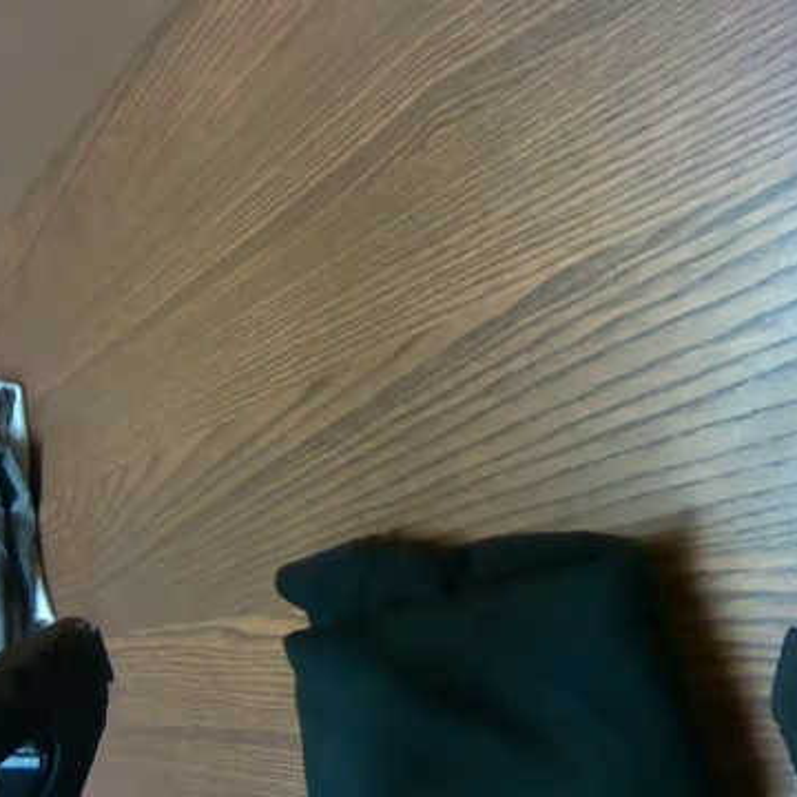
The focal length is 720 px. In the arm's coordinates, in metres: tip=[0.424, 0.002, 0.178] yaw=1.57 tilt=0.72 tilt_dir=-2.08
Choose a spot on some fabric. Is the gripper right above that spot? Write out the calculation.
Fabric: pixel (483, 663)
Going straight down, the gripper lands at: (783, 455)
Gap right in the image ≈ -0.091 m
Gap up in the image ≈ -0.083 m
Image right, in the arm's axes = (cos(yaw), sin(yaw)) = (cos(1.57), sin(1.57)) = (0.001, 1.000)
Image up, in the arm's axes = (-sin(yaw), cos(yaw)) = (-1.000, 0.001)
Move = gap right × image right + gap up × image up = -0.091 × (0.001, 1.000) + (-0.083) × (-1.000, 0.001) = (0.083, -0.091) m
Target = tip + move = (0.424, 0.002) + (0.083, -0.091) = (0.507, -0.089) m
Length of the move = √(0.083² + (-0.091)²) = 0.123 m
Lined up (within 0.02 m)? 0.123 ≥ 0.02, so no
